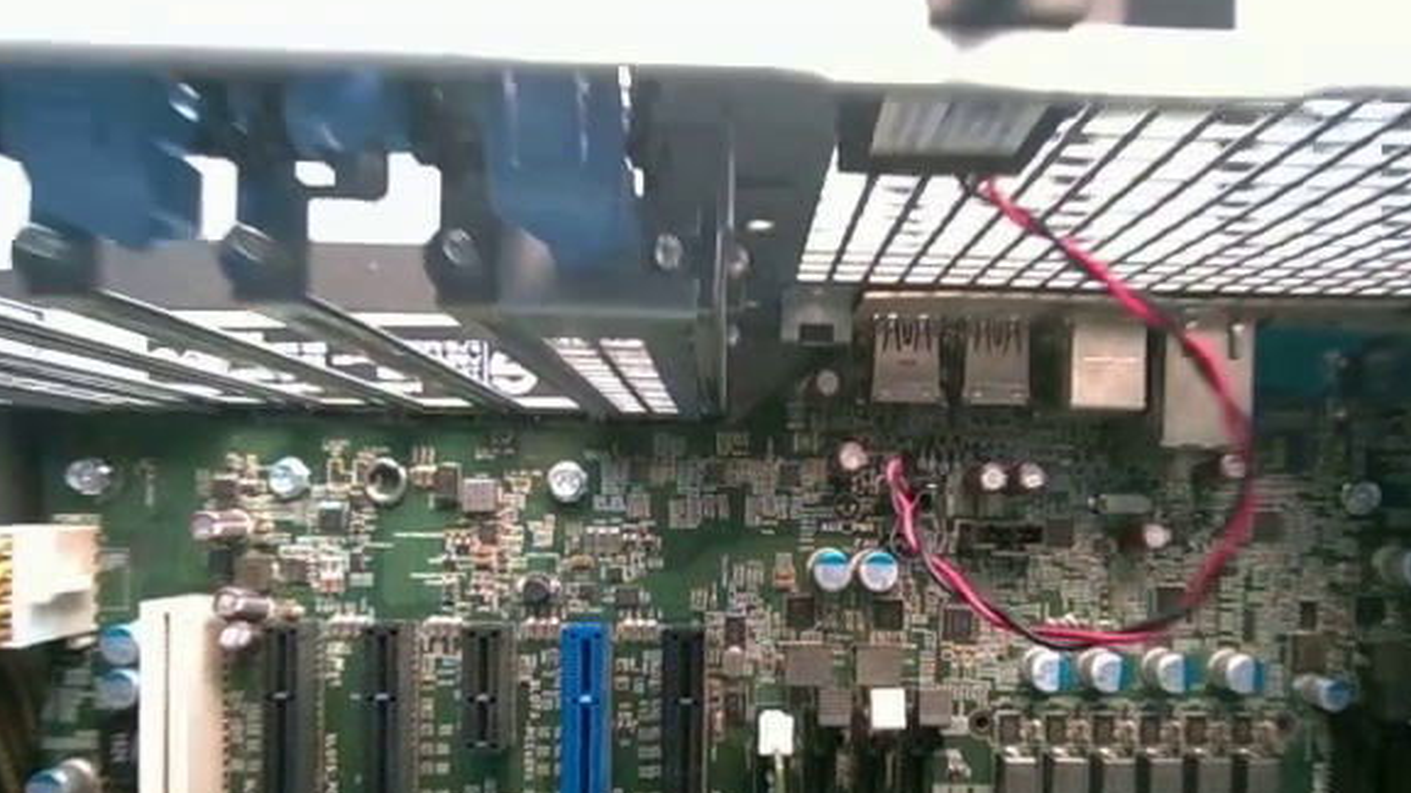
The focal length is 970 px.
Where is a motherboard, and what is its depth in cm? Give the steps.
Location: (529, 684)
Edges: (48, 754), (1327, 727)
Apparent size = √((1327 - 48)² + (754 - 727)²) = 1279 px
Real size ≈ 27.5 cm
Depth = focal length · real size / apparent size = 970 · 27.5 / 1279 = 20.9 cm
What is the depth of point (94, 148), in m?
0.081
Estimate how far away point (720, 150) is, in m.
0.095
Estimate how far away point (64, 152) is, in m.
0.081
